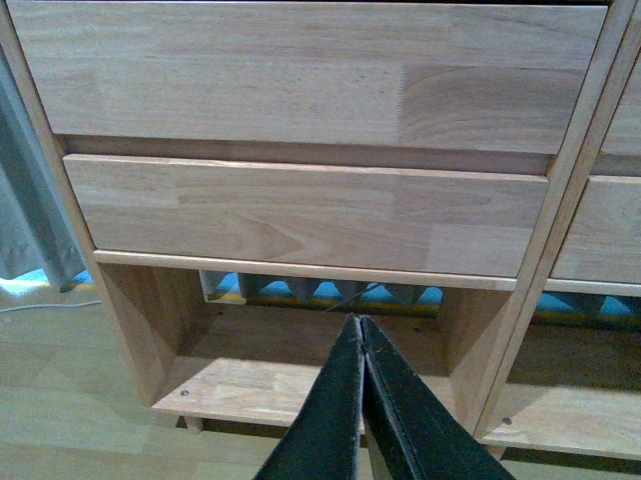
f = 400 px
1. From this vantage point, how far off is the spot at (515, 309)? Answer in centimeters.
51.5 cm.
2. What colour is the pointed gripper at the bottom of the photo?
The pointed gripper is black.
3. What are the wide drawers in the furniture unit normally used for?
Storing things
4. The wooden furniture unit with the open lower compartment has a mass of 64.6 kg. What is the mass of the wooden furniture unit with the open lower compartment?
64.6 kg
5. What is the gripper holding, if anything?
The gripper isn't holding anything.
